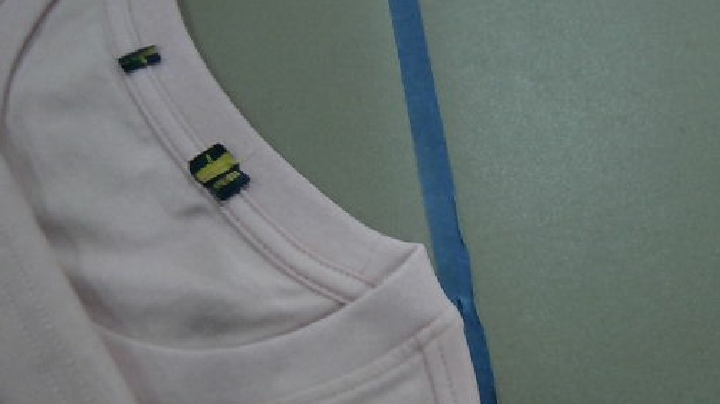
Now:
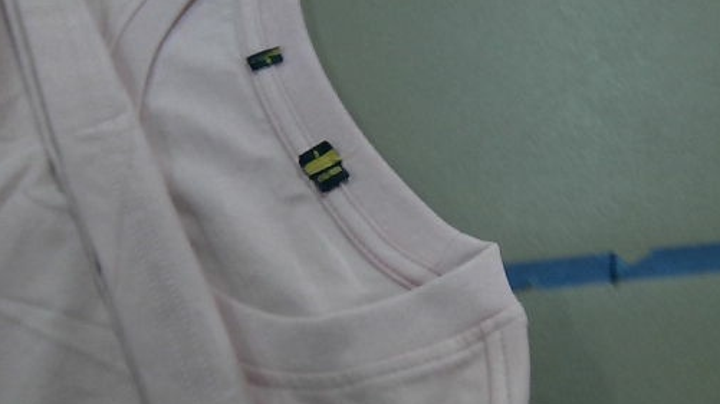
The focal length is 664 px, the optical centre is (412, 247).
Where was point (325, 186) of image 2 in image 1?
moved
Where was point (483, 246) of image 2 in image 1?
moved
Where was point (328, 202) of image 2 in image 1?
moved
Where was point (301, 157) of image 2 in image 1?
moved
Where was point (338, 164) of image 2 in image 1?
moved
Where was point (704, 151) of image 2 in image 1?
out of view
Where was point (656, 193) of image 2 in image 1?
out of view
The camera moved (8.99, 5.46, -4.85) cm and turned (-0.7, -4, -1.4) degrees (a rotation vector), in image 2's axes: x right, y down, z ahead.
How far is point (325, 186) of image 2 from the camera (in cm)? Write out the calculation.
In image 1: it moved, so can't triangulate
Depth ≈ 21.9 cm
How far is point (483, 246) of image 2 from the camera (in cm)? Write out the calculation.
In image 1: it moved, so can't triangulate
Depth ≈ 20.5 cm
